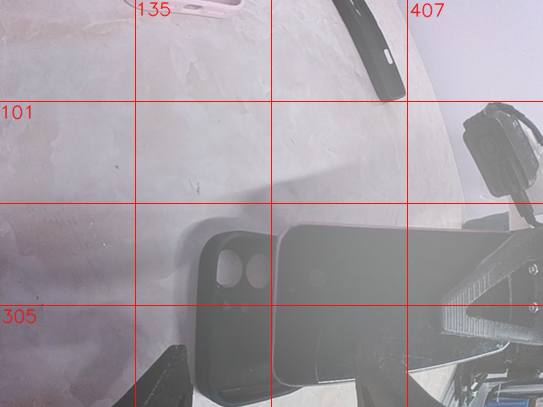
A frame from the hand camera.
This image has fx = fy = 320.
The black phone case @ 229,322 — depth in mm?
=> about 129 millimetres
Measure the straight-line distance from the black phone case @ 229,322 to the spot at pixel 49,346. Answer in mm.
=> about 74 millimetres
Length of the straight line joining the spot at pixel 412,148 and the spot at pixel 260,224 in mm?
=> about 267 millimetres
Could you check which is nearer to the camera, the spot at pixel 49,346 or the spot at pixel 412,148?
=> the spot at pixel 49,346
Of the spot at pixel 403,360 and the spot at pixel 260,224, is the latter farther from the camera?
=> yes
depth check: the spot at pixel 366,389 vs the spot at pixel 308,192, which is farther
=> the spot at pixel 308,192
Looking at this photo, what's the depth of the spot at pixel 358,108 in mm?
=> about 258 millimetres
